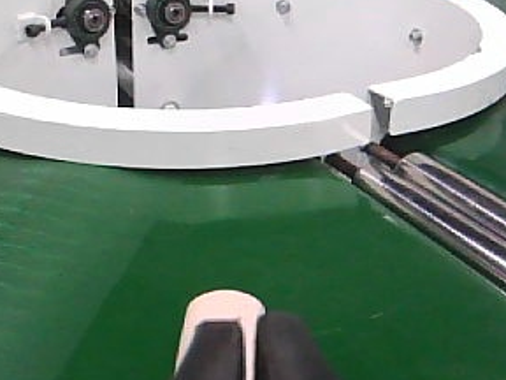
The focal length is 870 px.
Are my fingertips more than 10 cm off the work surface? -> Yep.
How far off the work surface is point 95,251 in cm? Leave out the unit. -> 0.0
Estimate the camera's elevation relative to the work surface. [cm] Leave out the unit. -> 29.3
